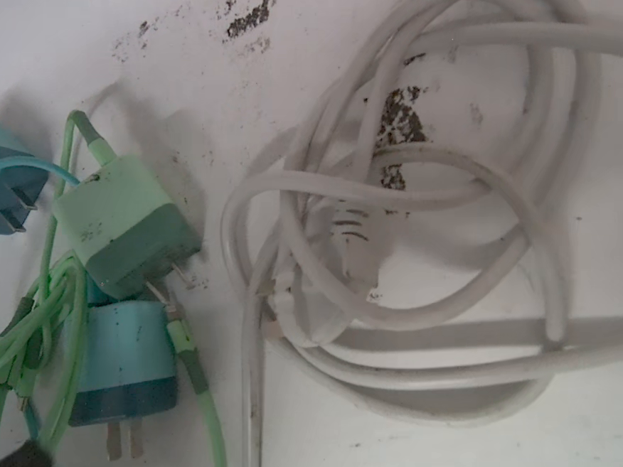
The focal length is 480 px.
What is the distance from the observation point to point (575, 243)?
151 mm

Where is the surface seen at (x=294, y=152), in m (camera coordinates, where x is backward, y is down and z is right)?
(-0.198, -0.031, -0.006)

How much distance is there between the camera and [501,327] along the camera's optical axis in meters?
0.160

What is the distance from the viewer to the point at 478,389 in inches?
6.30

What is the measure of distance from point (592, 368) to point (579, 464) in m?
0.030

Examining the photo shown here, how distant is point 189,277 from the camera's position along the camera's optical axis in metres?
0.224

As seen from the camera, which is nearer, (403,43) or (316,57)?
(403,43)

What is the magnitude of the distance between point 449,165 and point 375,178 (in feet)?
0.096

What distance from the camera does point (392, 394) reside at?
17.6cm

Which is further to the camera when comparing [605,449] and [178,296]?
[178,296]

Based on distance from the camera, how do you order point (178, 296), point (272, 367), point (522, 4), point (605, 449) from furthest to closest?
point (178, 296), point (272, 367), point (522, 4), point (605, 449)

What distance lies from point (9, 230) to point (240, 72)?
15.5 cm

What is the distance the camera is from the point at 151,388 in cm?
20.6

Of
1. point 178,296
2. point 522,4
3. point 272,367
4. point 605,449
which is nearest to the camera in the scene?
point 605,449

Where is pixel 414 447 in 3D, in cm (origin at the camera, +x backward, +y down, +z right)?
(-17.0, 7.3, 3.8)

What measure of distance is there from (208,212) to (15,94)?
0.154 metres

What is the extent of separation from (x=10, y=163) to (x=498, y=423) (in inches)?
9.84

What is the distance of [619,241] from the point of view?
0.146m

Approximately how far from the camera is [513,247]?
15.6 centimetres

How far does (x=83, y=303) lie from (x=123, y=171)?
0.055 m

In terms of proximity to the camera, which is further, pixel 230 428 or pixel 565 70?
pixel 230 428

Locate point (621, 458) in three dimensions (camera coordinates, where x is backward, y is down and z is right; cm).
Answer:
(-14.0, 6.7, 9.8)

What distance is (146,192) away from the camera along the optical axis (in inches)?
8.06
